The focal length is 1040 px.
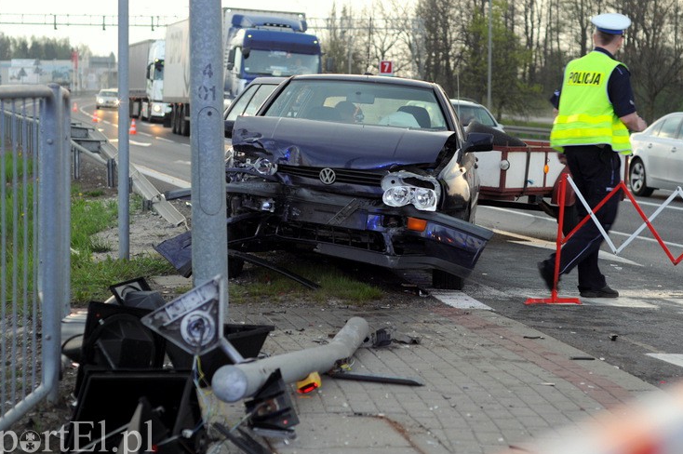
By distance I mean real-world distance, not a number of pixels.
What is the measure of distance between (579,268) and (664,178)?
38.1 feet

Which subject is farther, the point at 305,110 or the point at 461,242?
the point at 305,110

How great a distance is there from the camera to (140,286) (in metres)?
5.40

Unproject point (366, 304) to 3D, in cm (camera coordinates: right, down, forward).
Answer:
(17, 54, 728)

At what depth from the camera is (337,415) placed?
4.44 meters

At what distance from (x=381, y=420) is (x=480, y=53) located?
49.8 meters

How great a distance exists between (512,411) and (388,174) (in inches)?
116

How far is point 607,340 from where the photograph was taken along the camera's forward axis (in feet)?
21.4

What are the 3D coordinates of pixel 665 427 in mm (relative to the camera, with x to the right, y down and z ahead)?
(881, 545, 2828)

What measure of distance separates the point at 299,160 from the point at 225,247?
6.20ft

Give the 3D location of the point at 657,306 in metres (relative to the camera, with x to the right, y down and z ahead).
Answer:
(2.48, 0.62, 8.16)

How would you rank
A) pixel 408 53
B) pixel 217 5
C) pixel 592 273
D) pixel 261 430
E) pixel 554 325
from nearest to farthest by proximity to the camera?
pixel 261 430 → pixel 217 5 → pixel 554 325 → pixel 592 273 → pixel 408 53

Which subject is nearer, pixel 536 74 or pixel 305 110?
pixel 305 110

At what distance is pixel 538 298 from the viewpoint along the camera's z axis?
26.7 ft

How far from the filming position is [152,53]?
5206cm

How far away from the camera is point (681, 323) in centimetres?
743

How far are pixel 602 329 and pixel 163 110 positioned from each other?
4226 centimetres

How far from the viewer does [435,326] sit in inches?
257

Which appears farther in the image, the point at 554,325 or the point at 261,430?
the point at 554,325

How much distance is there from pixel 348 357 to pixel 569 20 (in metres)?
55.0

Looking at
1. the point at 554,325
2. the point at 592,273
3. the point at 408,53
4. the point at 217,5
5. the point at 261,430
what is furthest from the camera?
the point at 408,53

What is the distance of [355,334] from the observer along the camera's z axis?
5.49 metres

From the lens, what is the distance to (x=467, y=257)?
7.26 meters
